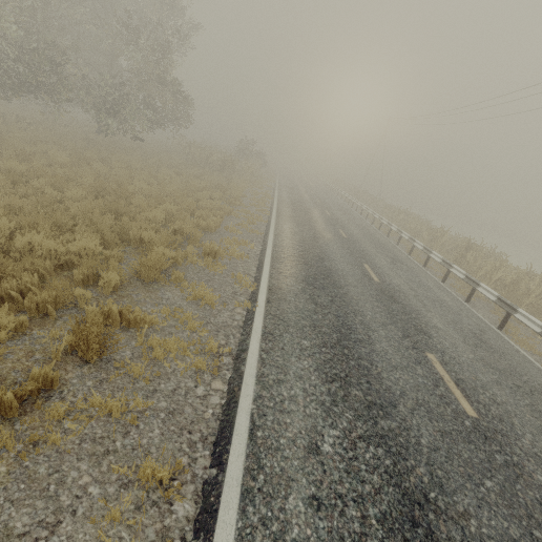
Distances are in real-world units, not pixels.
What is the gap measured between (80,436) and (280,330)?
375 centimetres

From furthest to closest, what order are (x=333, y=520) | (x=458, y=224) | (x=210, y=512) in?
1. (x=458, y=224)
2. (x=333, y=520)
3. (x=210, y=512)

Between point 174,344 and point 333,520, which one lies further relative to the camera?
point 174,344

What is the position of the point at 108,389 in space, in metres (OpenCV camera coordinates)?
(-2.01, 1.46, 4.05)

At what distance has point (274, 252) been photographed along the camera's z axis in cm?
1100

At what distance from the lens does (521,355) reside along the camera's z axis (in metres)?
9.30

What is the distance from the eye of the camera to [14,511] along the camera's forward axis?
2636 millimetres

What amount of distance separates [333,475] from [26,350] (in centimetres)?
404

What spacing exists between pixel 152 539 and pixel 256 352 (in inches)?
117

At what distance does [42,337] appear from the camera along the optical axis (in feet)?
14.6

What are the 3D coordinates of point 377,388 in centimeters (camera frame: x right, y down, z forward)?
(167, 186, 554)

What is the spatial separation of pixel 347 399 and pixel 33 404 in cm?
402

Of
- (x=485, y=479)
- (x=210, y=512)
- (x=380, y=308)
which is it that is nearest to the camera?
(x=210, y=512)

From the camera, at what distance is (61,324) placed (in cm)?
483

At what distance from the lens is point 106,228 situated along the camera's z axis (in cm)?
814

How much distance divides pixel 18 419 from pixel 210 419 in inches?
80.4

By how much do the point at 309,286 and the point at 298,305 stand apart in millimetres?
1397

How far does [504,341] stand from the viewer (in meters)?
9.88

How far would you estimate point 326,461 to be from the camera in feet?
12.8

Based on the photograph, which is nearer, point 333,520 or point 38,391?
point 333,520

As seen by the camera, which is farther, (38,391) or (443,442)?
(443,442)

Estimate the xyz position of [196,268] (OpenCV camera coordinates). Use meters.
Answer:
(-1.87, -0.07, 8.29)
